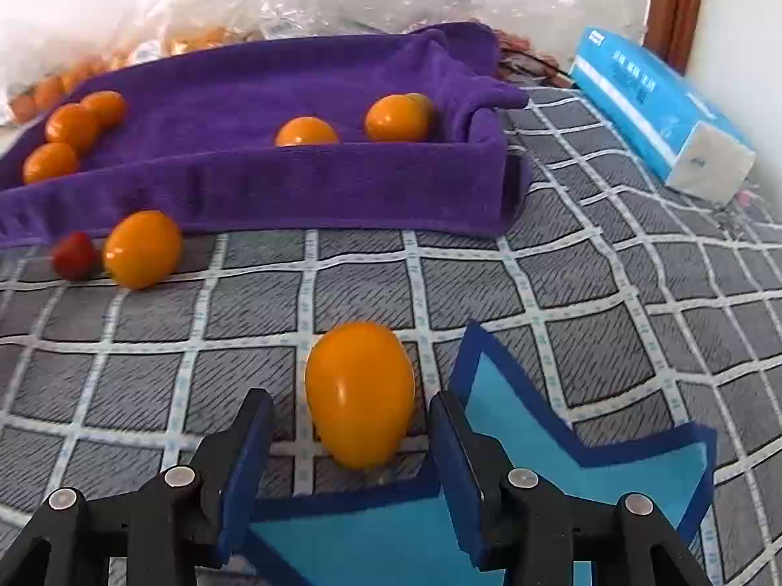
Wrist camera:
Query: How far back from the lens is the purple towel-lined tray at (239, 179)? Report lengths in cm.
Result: About 16.4 cm.
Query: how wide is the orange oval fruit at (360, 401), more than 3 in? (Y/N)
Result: N.
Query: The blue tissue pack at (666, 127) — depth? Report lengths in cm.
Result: About 18.1 cm.
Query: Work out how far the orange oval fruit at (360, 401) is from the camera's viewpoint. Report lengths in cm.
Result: About 10.0 cm.
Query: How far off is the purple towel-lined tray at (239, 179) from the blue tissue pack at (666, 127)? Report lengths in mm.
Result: About 254 mm.
